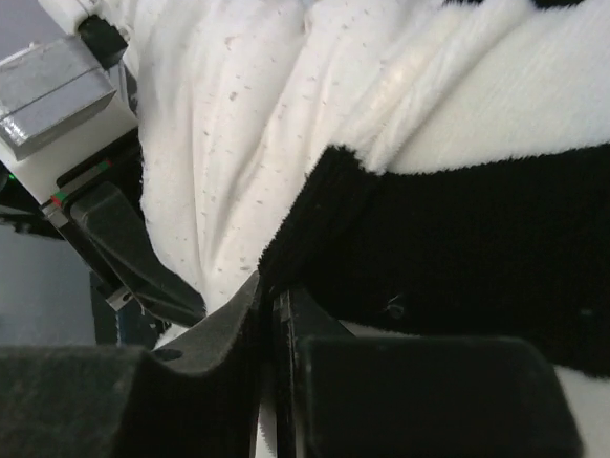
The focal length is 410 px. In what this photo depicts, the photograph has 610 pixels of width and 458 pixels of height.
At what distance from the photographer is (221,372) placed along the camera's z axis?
0.063 meters

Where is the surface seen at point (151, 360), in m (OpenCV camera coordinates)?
(-0.015, 0.013, 0.039)

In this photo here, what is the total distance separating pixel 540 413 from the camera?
0.032 m

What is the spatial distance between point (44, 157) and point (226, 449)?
0.158 m

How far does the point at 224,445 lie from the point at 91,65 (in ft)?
0.461

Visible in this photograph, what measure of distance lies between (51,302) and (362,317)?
63.9 centimetres

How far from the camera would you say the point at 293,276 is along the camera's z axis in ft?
0.434

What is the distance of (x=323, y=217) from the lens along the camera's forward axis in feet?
0.438

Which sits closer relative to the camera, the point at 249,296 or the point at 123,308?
the point at 249,296

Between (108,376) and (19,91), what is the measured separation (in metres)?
0.146

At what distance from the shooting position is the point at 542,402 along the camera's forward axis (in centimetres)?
3.2

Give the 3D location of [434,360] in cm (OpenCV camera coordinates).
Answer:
(1.1, 1.1, 3.4)

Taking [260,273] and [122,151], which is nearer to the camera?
[260,273]

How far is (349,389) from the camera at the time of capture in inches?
1.45

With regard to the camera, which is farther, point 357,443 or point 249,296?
point 249,296

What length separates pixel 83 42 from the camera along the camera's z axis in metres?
0.147

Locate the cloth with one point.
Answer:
[462,227]

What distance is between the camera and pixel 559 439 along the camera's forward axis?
0.031 m
